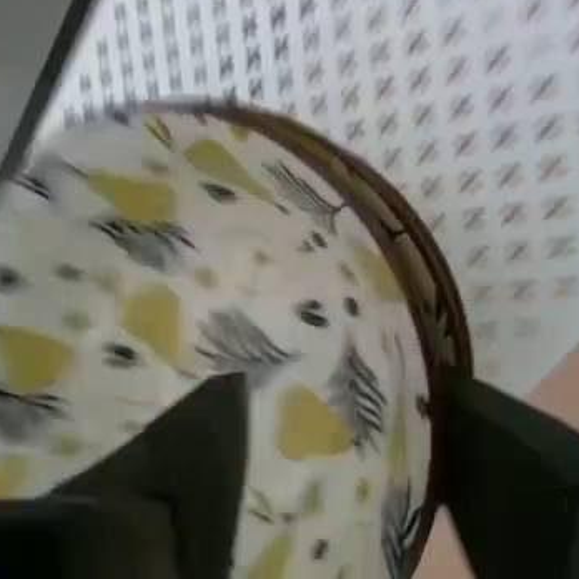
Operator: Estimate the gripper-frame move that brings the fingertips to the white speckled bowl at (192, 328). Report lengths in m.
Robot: 0.031 m left; 0.002 m up; 0.020 m forward.
